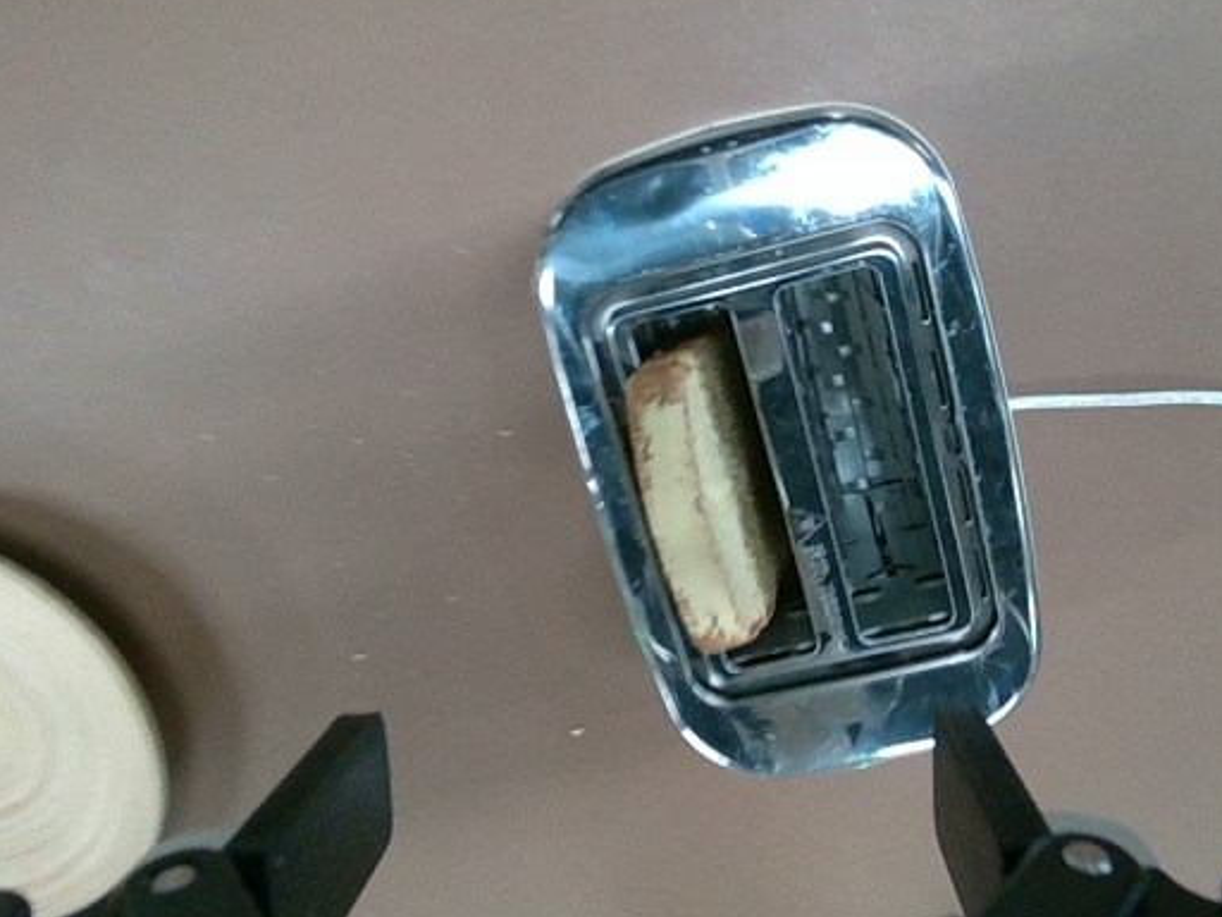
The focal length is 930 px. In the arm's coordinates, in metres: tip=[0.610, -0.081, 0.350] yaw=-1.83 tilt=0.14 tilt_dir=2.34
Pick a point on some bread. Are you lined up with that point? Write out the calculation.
Bread: pixel (700, 459)
Where the gripper would land: (719, 465)
Gap right in the image ≈ -0.006 m
Gap up in the image ≈ 0.003 m
Image right, in the arm's axes = (cos(yaw), sin(yaw)) = (cos(-1.83), sin(-1.83)) = (-0.256, -0.967)
Image up, in the arm's axes = (-sin(yaw), cos(yaw)) = (0.967, -0.256)
Move = gap right × image right + gap up × image up = -0.006 × (-0.256, -0.967) + 0.003 × (0.967, -0.256) = (0.004, 0.005) m
New position = tip + move = (0.610, -0.081) + (0.004, 0.005) = (0.614, -0.076) m
Length of the move = √(0.004² + 0.005²) = 0.006 m
Lined up (within 0.02 m)? 0.006 < 0.02, so yes
